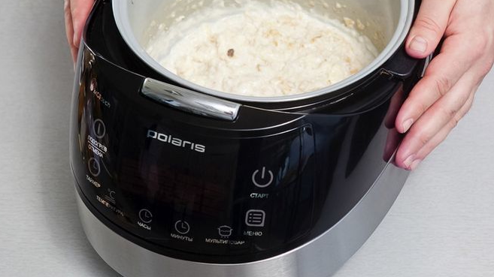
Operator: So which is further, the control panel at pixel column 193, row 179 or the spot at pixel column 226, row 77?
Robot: spot at pixel column 226, row 77
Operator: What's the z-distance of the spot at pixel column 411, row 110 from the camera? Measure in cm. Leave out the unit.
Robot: 80.4
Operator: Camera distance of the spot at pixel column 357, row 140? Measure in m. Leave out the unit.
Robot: 0.762
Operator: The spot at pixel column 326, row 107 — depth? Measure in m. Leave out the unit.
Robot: 0.751
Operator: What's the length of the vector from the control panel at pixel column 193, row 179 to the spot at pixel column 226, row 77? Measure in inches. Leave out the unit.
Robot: 7.1
